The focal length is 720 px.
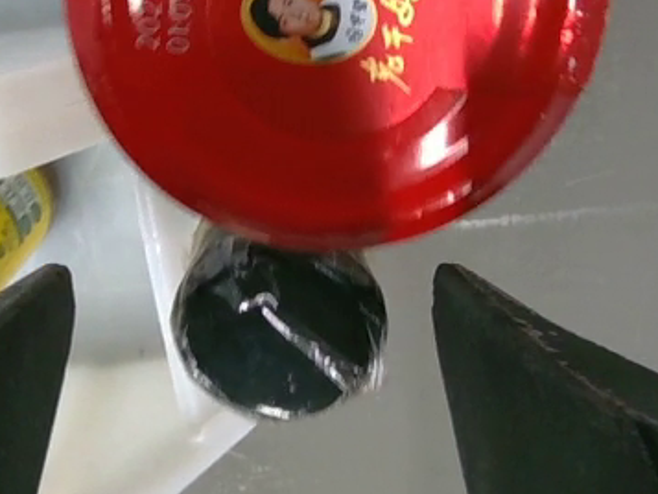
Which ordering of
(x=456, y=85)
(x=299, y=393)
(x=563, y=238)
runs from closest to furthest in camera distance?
(x=456, y=85)
(x=299, y=393)
(x=563, y=238)

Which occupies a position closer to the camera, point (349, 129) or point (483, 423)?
point (349, 129)

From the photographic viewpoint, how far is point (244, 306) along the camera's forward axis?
0.436 feet

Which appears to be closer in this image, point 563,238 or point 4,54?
point 4,54

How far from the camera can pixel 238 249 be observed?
13.2 centimetres

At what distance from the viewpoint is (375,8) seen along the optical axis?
8.3 centimetres

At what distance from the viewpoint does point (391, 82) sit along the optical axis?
0.285ft

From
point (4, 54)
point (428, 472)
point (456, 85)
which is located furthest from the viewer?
point (428, 472)

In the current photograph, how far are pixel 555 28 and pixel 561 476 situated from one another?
54mm

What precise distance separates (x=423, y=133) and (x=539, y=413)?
0.040 m

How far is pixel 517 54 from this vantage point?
0.086 m

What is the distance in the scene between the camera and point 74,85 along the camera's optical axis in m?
0.159

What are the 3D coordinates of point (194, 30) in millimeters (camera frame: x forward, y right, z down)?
(83, -16, -26)

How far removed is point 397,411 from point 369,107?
0.687ft

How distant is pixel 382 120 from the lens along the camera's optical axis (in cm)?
8.9

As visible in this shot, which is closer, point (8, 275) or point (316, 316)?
point (316, 316)

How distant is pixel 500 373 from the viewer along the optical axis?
0.112 meters

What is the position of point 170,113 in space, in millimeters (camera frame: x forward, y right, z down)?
(87, -20, -17)

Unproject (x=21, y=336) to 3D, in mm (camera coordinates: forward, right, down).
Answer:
(113, -49, 14)

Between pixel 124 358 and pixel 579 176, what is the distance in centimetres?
17.0

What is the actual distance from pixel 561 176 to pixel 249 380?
14.5 centimetres

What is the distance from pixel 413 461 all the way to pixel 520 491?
193 millimetres

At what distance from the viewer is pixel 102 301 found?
25.1 cm
